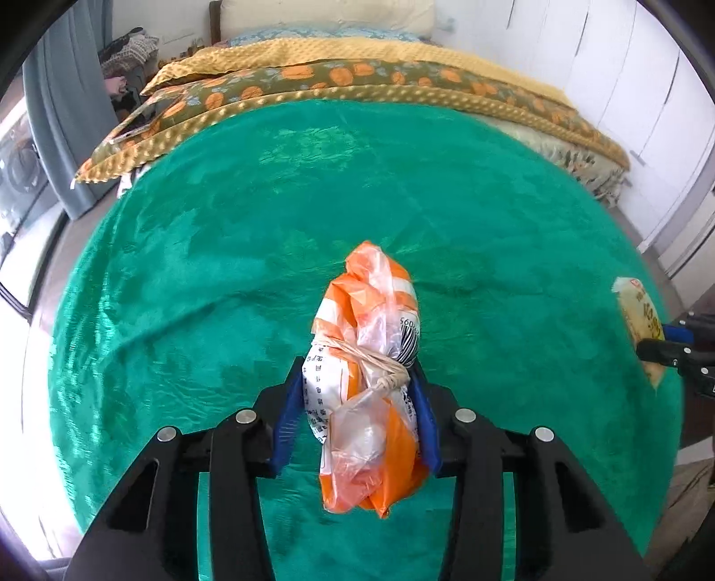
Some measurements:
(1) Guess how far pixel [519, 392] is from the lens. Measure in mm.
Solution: 126
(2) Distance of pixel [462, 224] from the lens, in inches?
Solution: 7.7
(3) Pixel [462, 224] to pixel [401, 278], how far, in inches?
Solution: 4.3
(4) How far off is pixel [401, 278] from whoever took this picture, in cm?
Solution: 12.0
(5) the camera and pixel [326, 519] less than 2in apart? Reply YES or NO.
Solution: NO
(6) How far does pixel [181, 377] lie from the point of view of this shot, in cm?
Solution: 11.6
